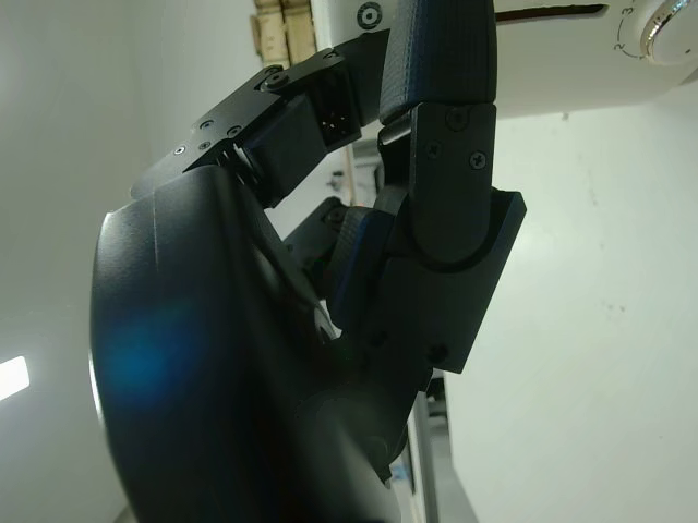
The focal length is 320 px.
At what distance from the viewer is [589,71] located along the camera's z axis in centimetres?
12.3

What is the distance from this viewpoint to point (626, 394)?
0.213 meters

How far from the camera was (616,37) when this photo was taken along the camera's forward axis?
0.353ft

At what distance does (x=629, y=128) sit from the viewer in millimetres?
180

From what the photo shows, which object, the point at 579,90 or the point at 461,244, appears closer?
the point at 461,244

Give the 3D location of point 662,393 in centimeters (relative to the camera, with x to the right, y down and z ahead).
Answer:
(18.8, 8.2, 18.4)

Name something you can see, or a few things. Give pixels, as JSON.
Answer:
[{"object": "small round dial", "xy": [668, 14]}]

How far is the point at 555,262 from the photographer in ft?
0.890

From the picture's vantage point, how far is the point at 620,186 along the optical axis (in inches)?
7.66

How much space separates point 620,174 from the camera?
19.3 centimetres

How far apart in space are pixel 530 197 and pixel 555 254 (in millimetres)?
58

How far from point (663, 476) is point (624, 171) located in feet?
0.610

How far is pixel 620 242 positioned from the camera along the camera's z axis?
0.663 ft

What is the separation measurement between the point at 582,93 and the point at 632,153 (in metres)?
0.079

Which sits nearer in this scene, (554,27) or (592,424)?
(554,27)

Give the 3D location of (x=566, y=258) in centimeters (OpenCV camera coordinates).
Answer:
(18.0, 0.5, 25.8)

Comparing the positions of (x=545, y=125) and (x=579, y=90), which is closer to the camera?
(x=579, y=90)
